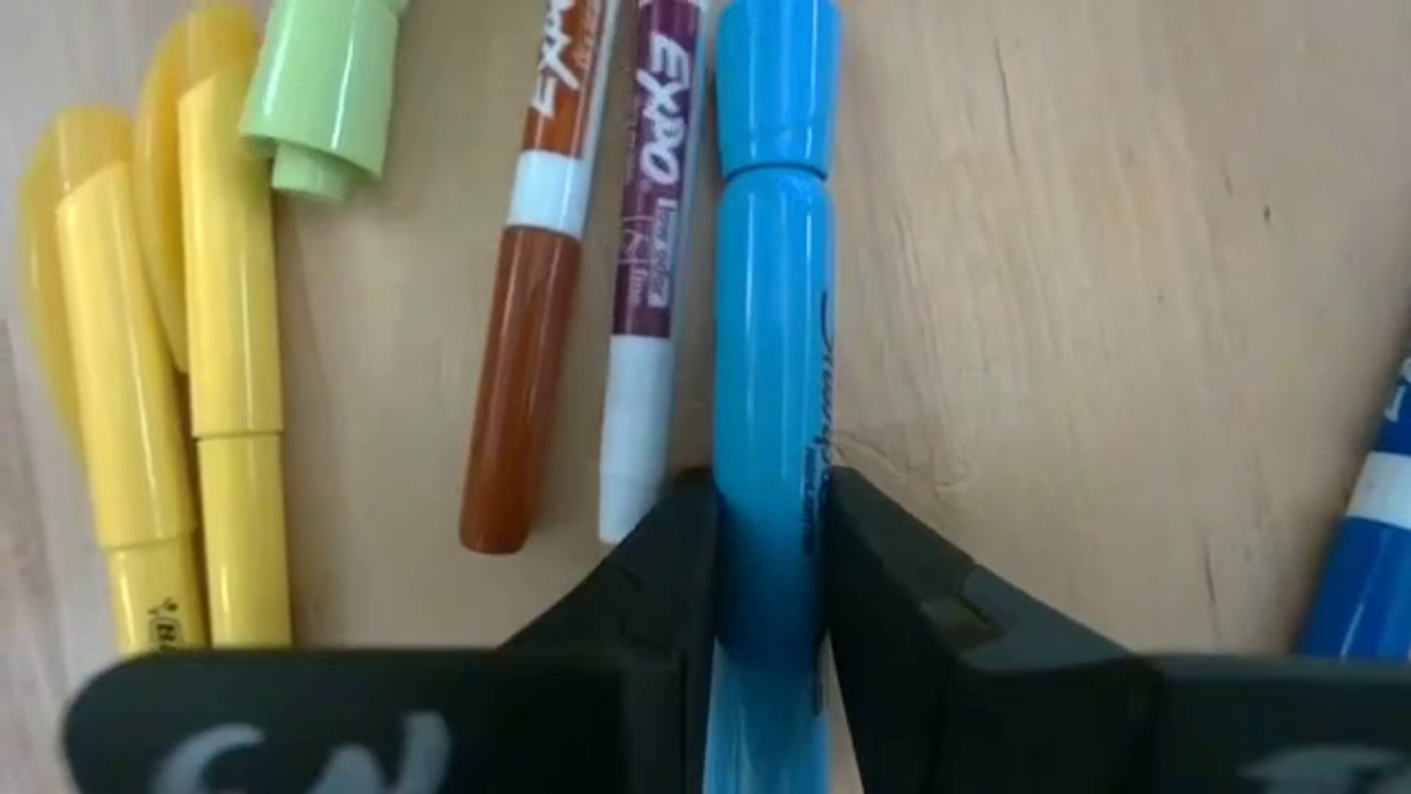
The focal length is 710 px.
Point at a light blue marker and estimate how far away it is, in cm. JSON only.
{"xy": [777, 51], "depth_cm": 9.3}
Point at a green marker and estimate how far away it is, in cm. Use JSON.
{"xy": [316, 117], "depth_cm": 9.2}
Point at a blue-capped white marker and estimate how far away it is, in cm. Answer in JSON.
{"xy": [1359, 616], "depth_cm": 10.1}
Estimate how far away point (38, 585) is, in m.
0.107
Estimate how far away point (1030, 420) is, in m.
0.109
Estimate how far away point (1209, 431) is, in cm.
11.0
